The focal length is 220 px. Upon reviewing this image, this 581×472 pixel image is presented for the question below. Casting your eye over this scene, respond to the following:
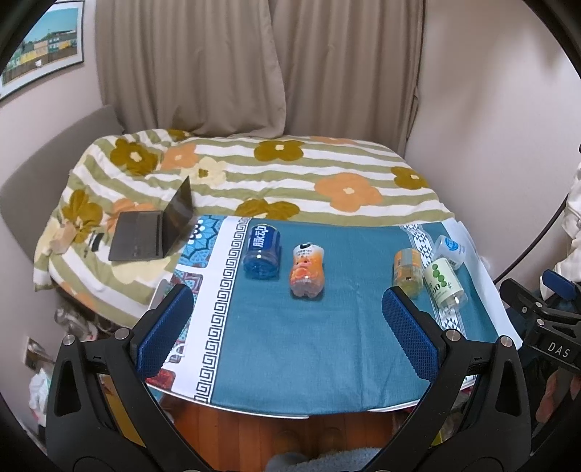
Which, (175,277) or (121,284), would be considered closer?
(175,277)

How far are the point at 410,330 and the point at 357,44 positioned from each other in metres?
1.517

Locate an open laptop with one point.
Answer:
(153, 232)

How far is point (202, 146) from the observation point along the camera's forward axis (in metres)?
1.151

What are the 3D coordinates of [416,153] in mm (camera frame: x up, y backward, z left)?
(456, -1268, -847)

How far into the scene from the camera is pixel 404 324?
0.085 meters

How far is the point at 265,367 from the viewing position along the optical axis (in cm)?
28.3

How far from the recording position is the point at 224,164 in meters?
1.065

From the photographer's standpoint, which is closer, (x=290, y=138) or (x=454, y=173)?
(x=454, y=173)

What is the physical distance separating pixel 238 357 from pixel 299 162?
36.53 inches

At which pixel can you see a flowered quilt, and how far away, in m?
[276, 174], 0.992 m

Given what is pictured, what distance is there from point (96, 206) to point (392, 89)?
71.11 inches

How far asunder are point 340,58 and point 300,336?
1423 millimetres

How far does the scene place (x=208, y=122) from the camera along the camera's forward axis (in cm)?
135.0

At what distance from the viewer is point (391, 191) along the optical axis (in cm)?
93.6

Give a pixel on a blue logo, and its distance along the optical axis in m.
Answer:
(450, 251), 0.390 m

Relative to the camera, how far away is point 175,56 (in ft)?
3.167

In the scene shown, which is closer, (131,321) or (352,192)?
(131,321)

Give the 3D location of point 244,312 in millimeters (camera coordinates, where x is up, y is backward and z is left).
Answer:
(-152, -354, 76)

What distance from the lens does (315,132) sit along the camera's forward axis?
143.6cm

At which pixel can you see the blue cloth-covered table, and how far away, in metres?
[309,349], 0.308 metres
